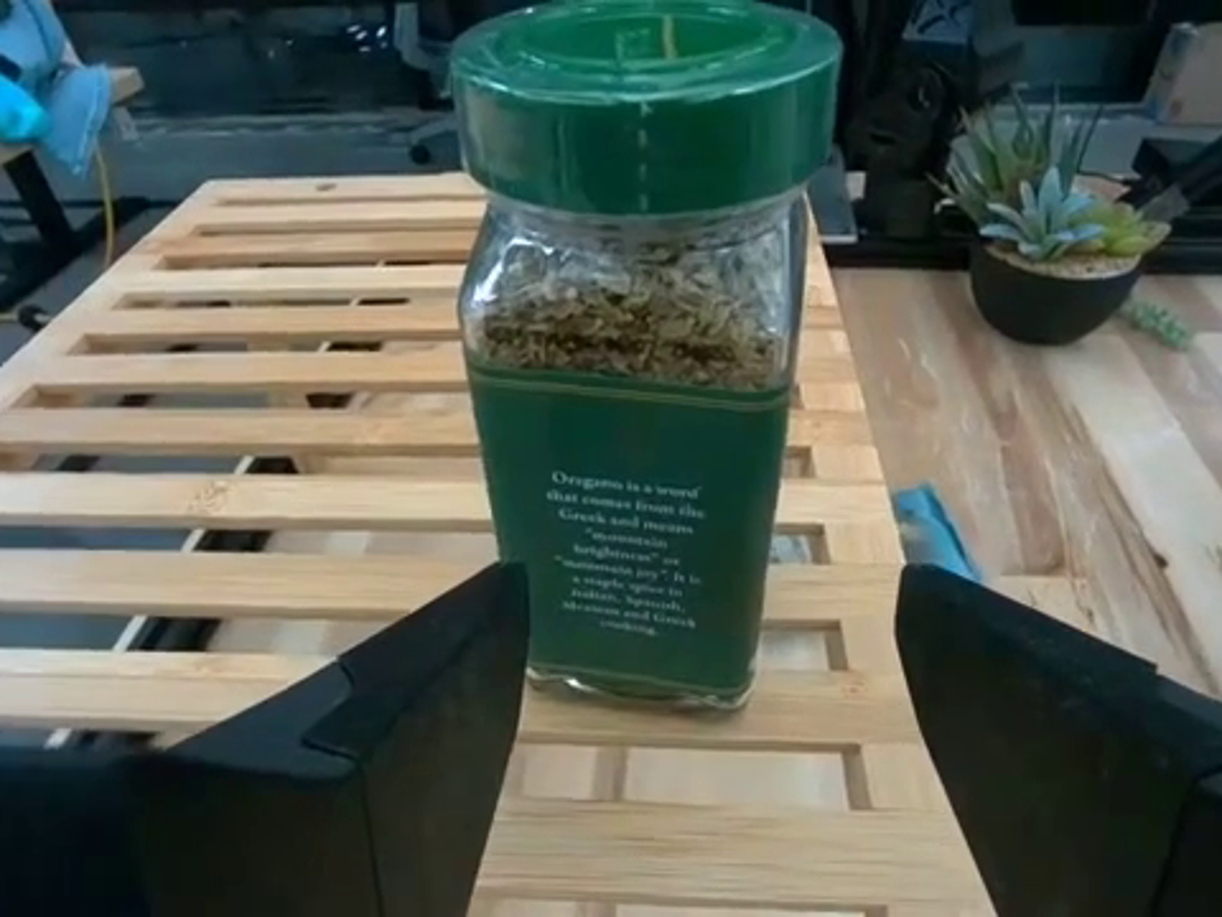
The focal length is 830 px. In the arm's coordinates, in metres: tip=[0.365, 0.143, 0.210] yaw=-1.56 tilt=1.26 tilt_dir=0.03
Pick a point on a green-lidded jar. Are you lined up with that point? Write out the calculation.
Green-lidded jar: at (640, 345)
Spot straight below the gripper: (704, 808)
Gap right in the image ~ -0.005 m
Gap up in the image ~ 0.017 m
Image right, in the arm's axes = (cos(yaw), sin(yaw)) = (cos(-1.56), sin(-1.56)) = (0.011, -1.000)
Image up, in the arm's axes = (-sin(yaw), cos(yaw)) = (1.000, 0.011)
Move = gap right * image right + gap up * image up = -0.005 * (0.011, -1.000) + 0.017 * (1.000, 0.011) = (0.017, 0.005) m
New position = tip + move = (0.365, 0.143) + (0.017, 0.005) = (0.382, 0.148) m
Distance to move = sqrt(0.017**2 + 0.005**2) = 0.018 m
Lined up (within 0.02 m)? 0.018 < 0.02, so yes
